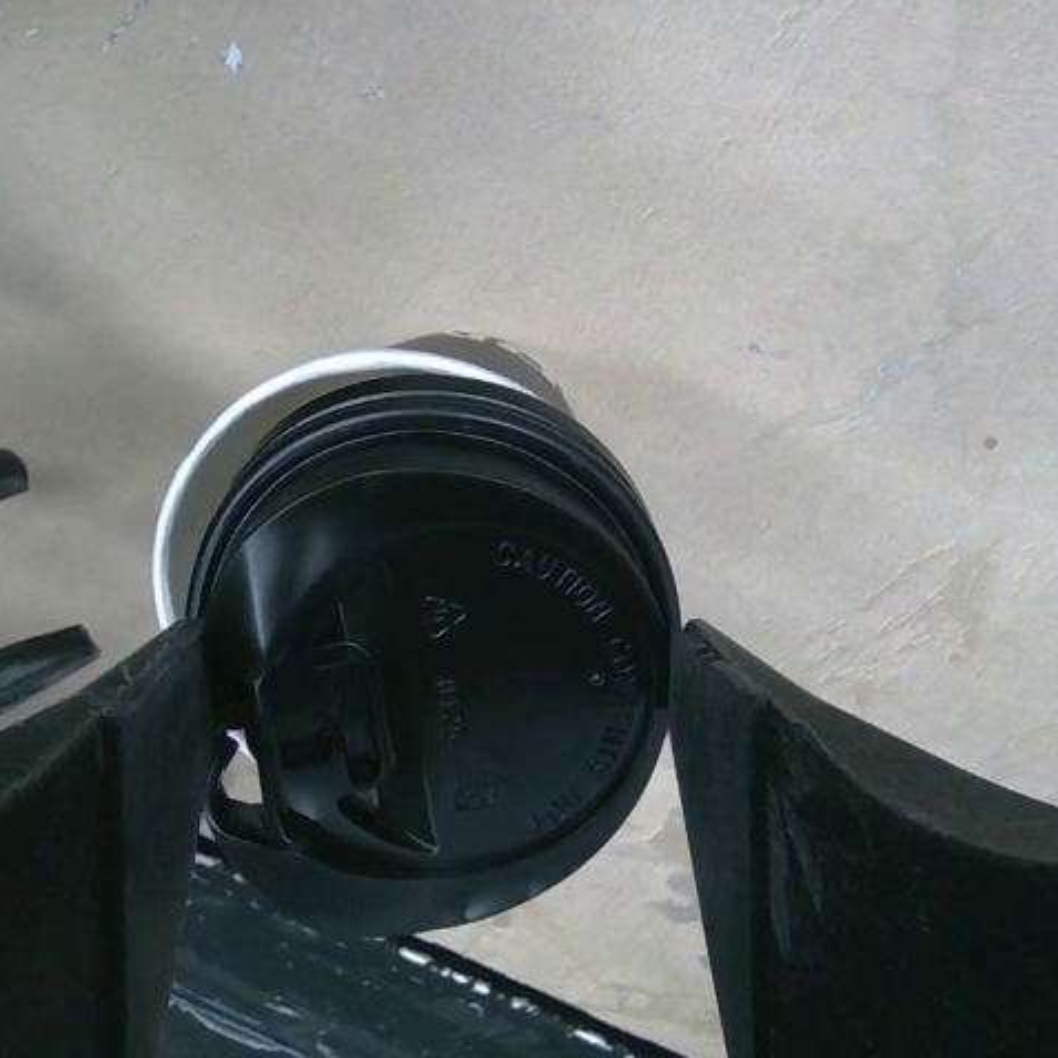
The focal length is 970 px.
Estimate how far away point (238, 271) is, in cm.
26.2
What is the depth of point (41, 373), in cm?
27.9
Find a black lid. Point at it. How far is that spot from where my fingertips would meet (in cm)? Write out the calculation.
Where the fingertips would meet: at (444, 640), depth ~ 15.0 cm
Black lid: at (433, 602), depth ~ 13.5 cm
Forward = object depth - fingertip depth = 13.5 - 15.0 = -1.5 cm
Right of the fingertips ~ -0.1 cm
Down from the fingertips ~ -0.7 cm
Straight-line distance = sqrt(forward**2 + right**2 + down**2) = sqrt((-1.5)**2 + (-0.1)**2 + (-0.7)**2) = 1.7 cm
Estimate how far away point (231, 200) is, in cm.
25.5
